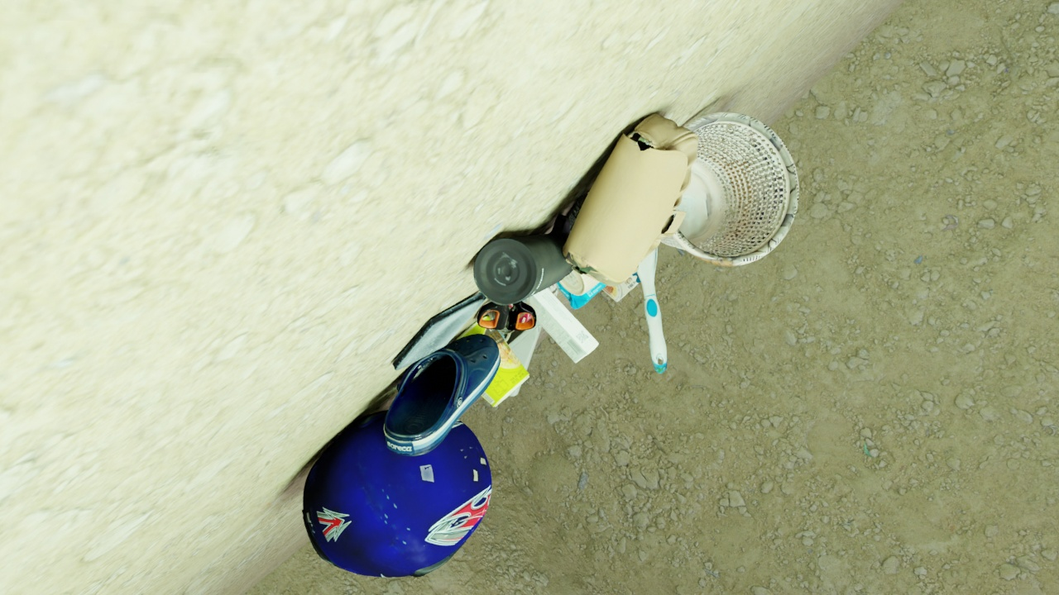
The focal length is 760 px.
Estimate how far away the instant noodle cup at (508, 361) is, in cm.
124.8
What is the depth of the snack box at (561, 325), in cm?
114.9
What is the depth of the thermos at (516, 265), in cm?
87.7
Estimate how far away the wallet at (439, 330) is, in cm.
95.2
